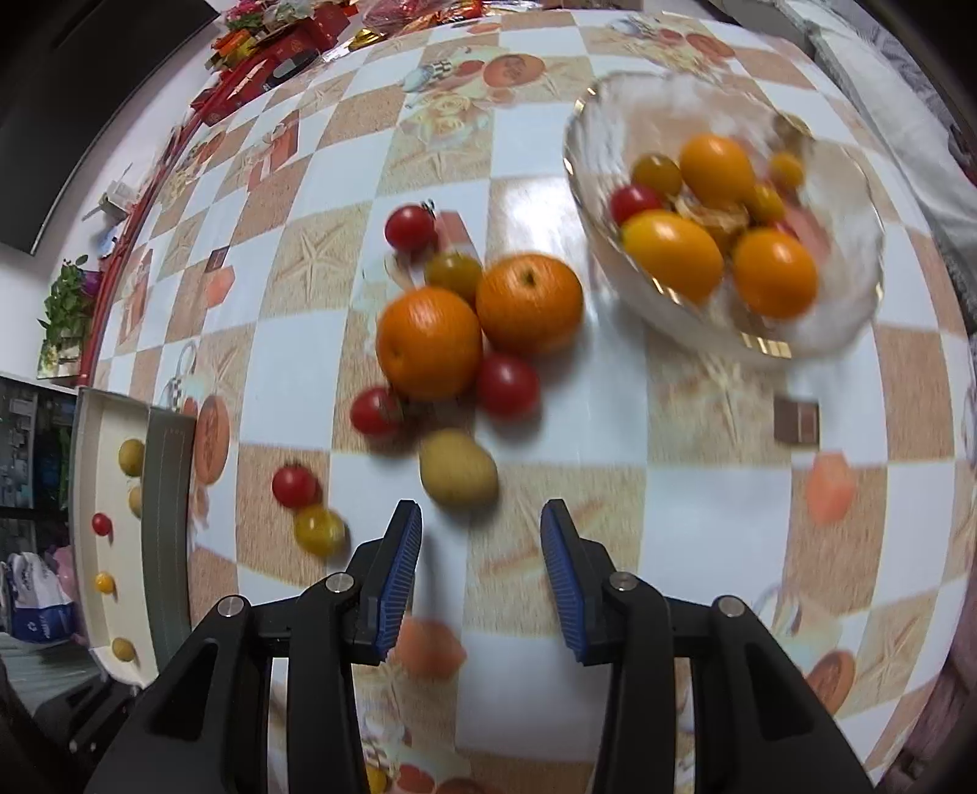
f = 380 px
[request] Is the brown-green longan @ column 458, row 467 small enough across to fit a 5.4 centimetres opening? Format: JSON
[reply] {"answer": true}
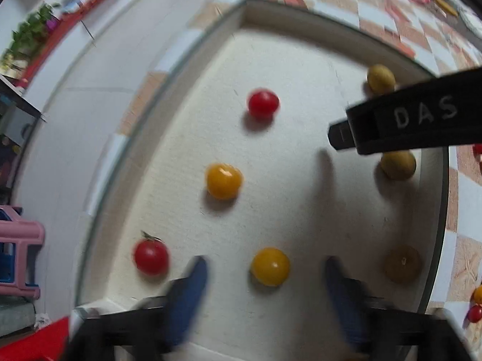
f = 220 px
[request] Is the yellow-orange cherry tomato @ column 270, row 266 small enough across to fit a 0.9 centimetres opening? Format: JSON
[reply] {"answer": false}
